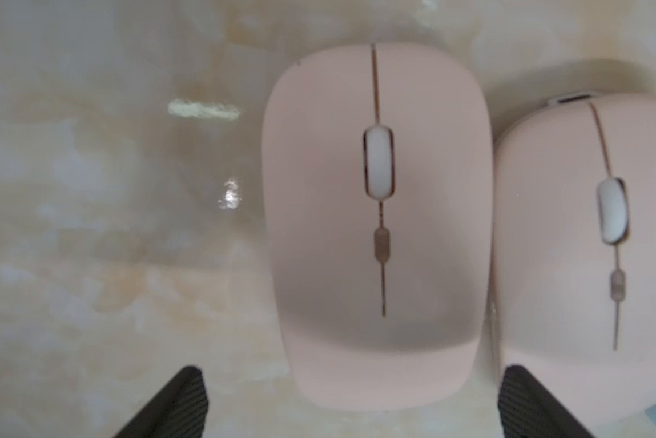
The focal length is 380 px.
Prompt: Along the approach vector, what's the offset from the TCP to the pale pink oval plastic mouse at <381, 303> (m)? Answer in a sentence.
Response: The approach depth from the fingertips to the pale pink oval plastic mouse at <381, 303> is about 0.011 m.

